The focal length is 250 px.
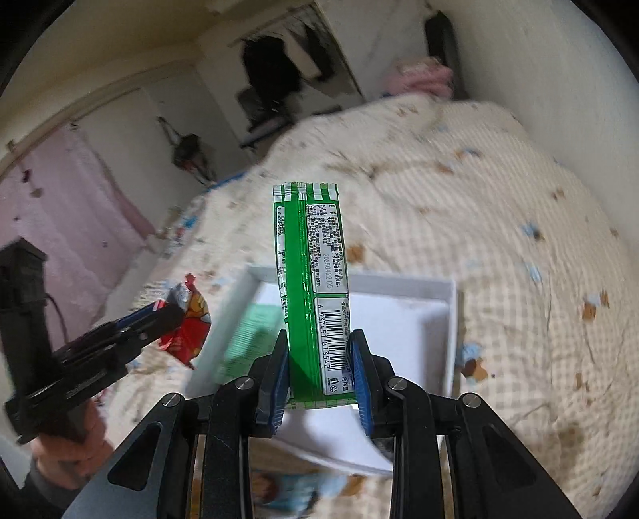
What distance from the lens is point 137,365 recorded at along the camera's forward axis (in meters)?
0.468

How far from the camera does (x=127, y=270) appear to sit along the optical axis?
1.272 m

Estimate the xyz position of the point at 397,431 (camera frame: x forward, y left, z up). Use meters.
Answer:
(0.065, -0.024, -0.051)

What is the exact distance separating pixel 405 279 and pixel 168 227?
1914 millimetres

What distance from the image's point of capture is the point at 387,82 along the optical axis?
3.477 ft

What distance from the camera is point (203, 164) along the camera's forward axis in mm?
1871

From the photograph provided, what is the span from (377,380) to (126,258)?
1.780 m

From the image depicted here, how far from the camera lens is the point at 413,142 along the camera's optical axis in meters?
0.502

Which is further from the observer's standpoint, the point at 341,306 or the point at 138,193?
the point at 138,193

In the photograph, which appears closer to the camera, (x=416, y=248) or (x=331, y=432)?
(x=331, y=432)

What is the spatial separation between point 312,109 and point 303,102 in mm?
125

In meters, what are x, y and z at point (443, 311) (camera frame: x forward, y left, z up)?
(0.244, -0.133, -0.041)

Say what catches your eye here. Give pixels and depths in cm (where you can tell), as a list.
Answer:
- pink curtain (72, 223)
- long green packet (312, 279): 12.0 cm
- red packet (189, 323): 16.7 cm

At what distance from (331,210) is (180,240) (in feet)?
4.320

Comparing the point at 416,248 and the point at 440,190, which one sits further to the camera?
the point at 440,190

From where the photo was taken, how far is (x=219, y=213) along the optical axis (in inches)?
34.31

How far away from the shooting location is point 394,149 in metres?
0.493

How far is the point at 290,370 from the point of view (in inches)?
4.25
